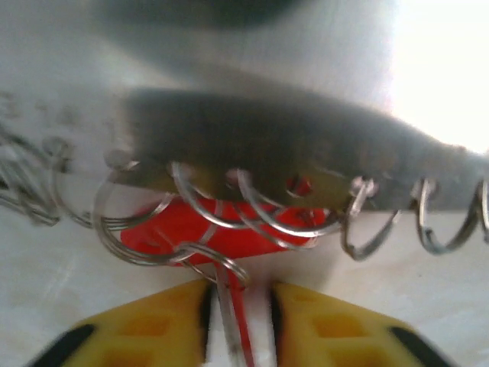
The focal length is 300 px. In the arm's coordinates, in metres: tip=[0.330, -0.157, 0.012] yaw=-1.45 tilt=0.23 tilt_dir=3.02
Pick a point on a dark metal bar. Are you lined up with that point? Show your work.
Dark metal bar: at (291, 146)
Going straight down, the gripper lands at: (241, 295)
Gap right in the image ≈ 0.009 m
Gap up in the image ≈ 0.057 m
Image right, in the arm's axes = (cos(yaw), sin(yaw)) = (cos(-1.45), sin(-1.45)) = (0.121, -0.993)
Image up, in the arm's axes = (-sin(yaw), cos(yaw)) = (0.993, 0.121)
Move = gap right · image right + gap up · image up = 0.009 · (0.121, -0.993) + 0.057 · (0.993, 0.121) = (0.058, -0.002) m
Goal = tip + move = (0.330, -0.157) + (0.058, -0.002) = (0.388, -0.159) m
Distance to move = √(0.058² + (-0.002)²) = 0.058 m
Lined up (within 0.02 m)? 0.058 ≥ 0.02, so no
